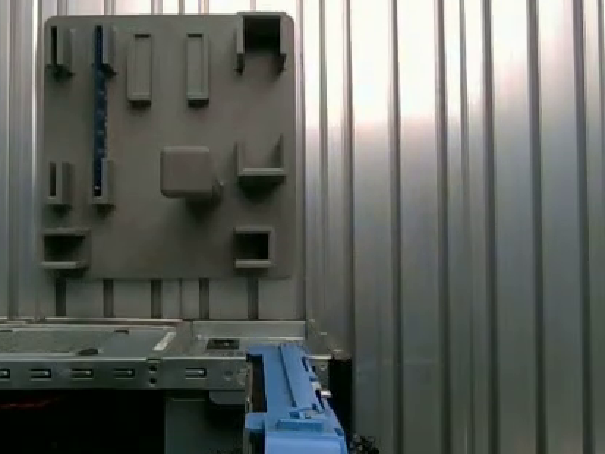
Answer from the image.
In the actual world, the surface at (384, 369) is how far from the surface at (536, 195)?
7.6 inches
In the actual world, the surface at (9, 150) is how far from the surface at (560, 132)?
18.1 inches
In the actual world, the surface at (63, 78) is how far from the surface at (82, 85)?
0.7 inches
How far into the scene is the surface at (465, 334), counting from the camera?
19.2 inches
Estimate depth: the surface at (63, 78).
18.2 inches
